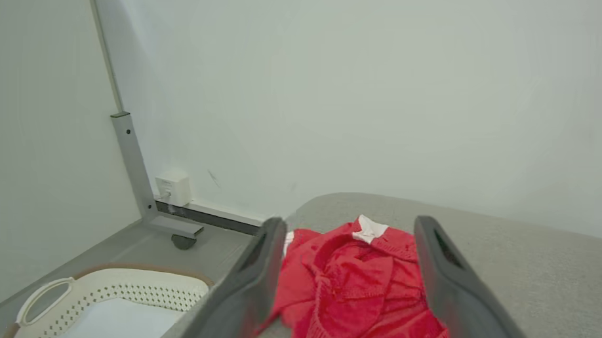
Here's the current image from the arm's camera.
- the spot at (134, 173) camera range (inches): 34
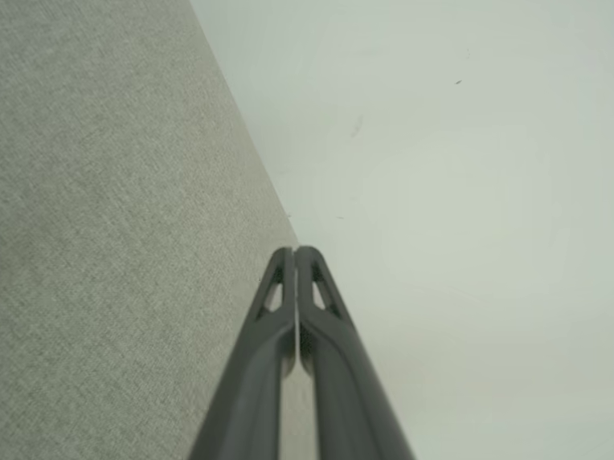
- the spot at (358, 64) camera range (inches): 18
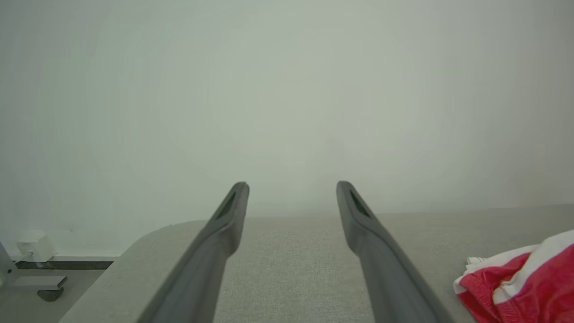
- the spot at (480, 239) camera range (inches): 13
